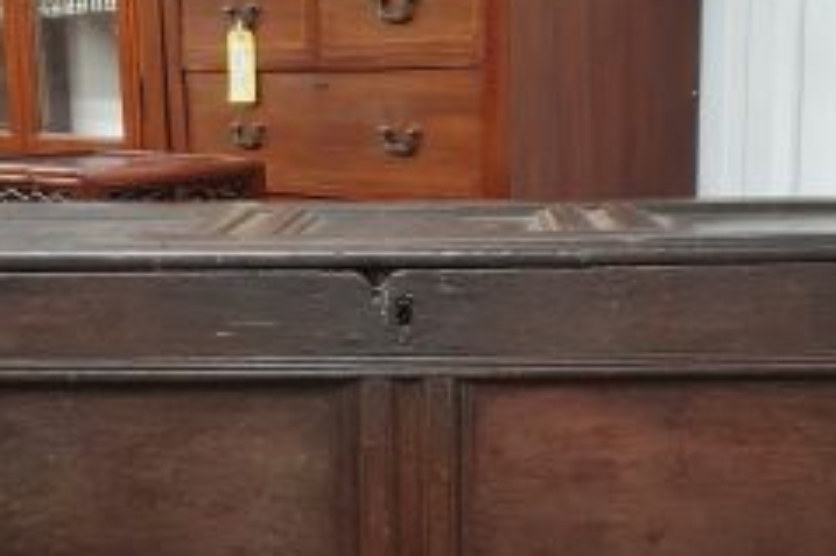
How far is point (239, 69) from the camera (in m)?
3.271
